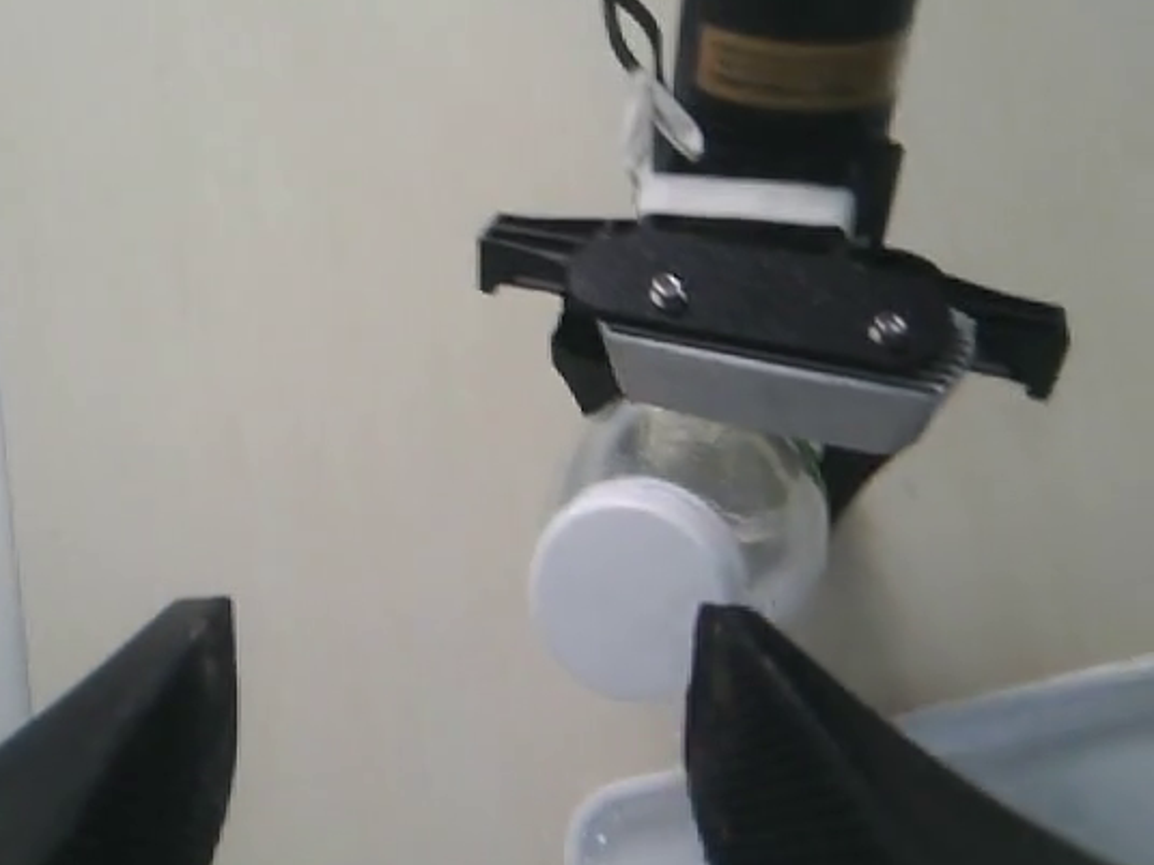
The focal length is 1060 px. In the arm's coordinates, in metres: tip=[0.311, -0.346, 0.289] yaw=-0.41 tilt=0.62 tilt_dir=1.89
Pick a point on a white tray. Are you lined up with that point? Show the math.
White tray: at (1060, 747)
Spot straight below the gripper: (676, 604)
Offset right in the picture ≈ 0.076 m
Offset up in the picture ≈ -0.064 m
Picture right, in the arm's axes = (cos(yaw), sin(yaw)) = (cos(-0.41), sin(-0.41)) = (0.917, -0.399)
Picture up, in the arm's axes = (-sin(yaw), cos(yaw)) = (0.399, 0.917)
Move = offset right × picture right + offset up × picture up = 0.076 × (0.917, -0.399) + (-0.064) × (0.399, 0.917) = (0.044, -0.089) m
Goal = tip + move = (0.311, -0.346) + (0.044, -0.089) = (0.355, -0.435) m
Distance to move = √(0.044² + (-0.089)²) = 0.099 m
Lined up (within 0.02 m)? 0.099 ≥ 0.02, so no
